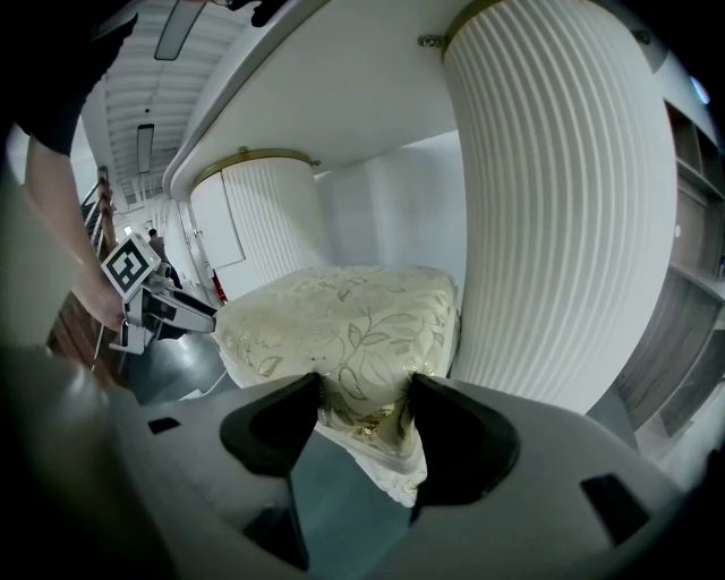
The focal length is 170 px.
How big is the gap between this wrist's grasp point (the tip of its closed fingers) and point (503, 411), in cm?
8.6

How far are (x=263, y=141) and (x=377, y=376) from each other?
43.4 centimetres

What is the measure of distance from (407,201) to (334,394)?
1.990 feet

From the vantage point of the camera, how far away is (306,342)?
12.4 cm

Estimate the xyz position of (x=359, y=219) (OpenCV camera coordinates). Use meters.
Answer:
(-0.014, -0.265, 0.632)

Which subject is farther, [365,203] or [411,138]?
[365,203]

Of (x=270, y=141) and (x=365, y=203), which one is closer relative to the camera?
(x=270, y=141)

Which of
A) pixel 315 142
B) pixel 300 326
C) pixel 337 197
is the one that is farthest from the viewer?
pixel 337 197

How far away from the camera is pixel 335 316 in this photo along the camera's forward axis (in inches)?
5.48

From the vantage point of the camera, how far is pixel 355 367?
0.106 meters

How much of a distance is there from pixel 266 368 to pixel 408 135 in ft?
1.907

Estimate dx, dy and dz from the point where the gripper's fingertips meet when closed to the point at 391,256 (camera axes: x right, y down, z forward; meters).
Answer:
(0.120, -0.180, 0.572)

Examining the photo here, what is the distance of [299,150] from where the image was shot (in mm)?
348

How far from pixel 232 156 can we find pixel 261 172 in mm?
72

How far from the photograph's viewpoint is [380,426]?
3.75 inches

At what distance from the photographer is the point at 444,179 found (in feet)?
1.488

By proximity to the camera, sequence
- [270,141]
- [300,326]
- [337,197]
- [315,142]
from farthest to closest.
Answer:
[337,197] > [315,142] > [270,141] > [300,326]

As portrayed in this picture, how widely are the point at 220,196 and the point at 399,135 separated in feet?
1.532

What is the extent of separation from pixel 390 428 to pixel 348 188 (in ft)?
2.206

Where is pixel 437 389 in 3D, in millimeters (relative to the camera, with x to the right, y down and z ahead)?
(40, 54, 79)

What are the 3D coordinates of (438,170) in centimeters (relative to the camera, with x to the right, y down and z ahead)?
(23.6, -36.8, 44.9)

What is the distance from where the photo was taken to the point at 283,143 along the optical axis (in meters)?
0.289

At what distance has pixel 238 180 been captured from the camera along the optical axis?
28.4cm

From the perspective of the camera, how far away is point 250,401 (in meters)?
0.063

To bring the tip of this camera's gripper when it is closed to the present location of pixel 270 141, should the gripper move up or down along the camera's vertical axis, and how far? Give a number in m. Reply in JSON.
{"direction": "up", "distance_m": 0.353}

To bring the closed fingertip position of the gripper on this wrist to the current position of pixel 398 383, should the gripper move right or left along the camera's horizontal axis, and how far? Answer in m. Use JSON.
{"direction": "right", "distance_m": 0.029}

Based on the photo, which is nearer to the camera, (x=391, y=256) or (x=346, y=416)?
(x=346, y=416)
